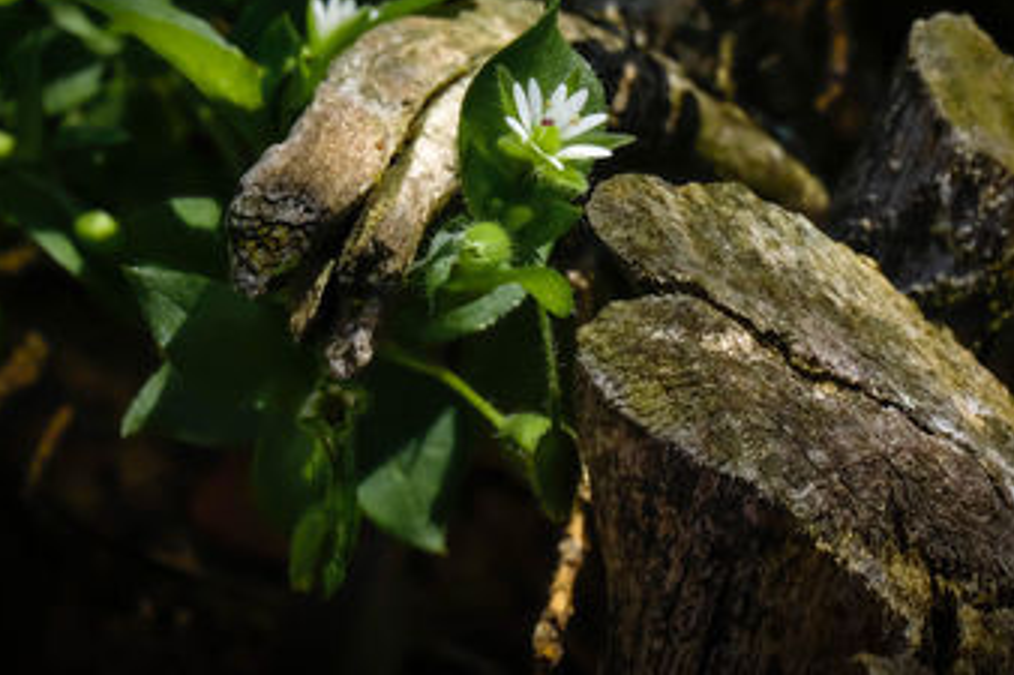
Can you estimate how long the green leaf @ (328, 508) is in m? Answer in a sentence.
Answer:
It measures roughly 0.016 metres.
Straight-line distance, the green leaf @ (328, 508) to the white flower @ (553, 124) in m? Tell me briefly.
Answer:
Approximately 0.036 metres.
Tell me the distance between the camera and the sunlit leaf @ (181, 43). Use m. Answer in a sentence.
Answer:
That's 0.113 metres.
